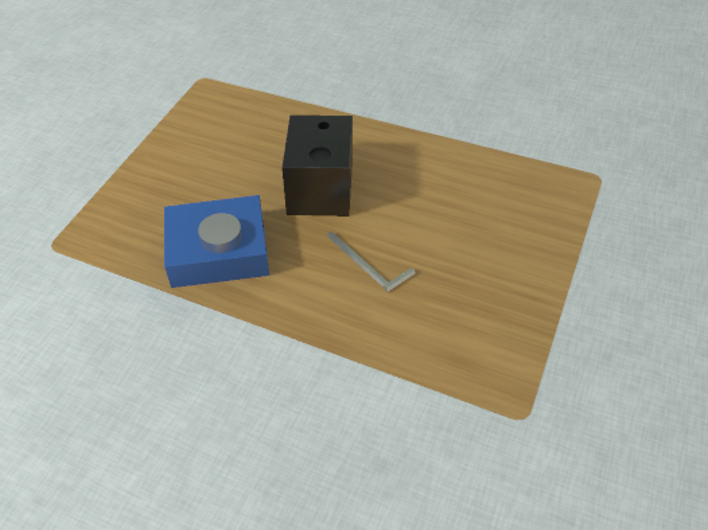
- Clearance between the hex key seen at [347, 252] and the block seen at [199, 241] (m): 0.051m
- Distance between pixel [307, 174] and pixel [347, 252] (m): 0.070m
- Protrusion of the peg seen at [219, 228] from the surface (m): 0.011m
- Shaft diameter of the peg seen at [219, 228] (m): 0.033m
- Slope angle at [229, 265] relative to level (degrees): 89 deg
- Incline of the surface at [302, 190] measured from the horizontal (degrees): 90 deg
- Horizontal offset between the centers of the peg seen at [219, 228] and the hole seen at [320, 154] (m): 0.100m
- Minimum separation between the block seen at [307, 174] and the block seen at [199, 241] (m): 0.020m
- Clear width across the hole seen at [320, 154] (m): 0.018m
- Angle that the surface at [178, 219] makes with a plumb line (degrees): 90 deg
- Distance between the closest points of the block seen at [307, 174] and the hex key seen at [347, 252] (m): 0.021m
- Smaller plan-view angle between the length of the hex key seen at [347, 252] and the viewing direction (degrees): 40 deg
